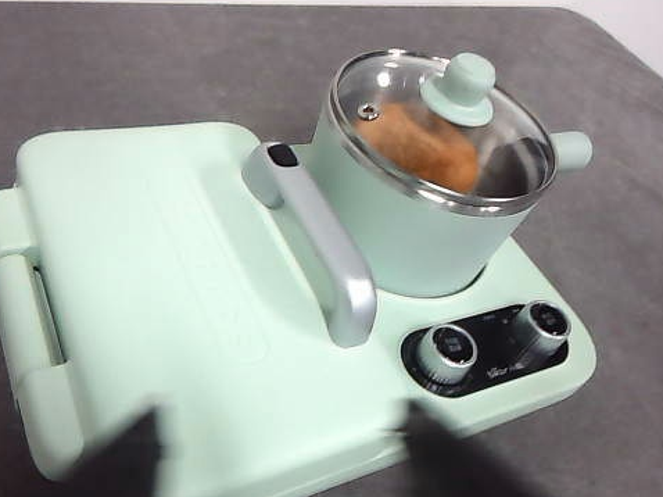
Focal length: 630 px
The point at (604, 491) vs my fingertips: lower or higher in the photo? lower
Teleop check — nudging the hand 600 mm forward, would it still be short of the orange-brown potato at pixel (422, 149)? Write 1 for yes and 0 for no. 0
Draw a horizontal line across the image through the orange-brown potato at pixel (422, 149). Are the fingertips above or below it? below
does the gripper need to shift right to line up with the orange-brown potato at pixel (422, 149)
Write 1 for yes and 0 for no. 1
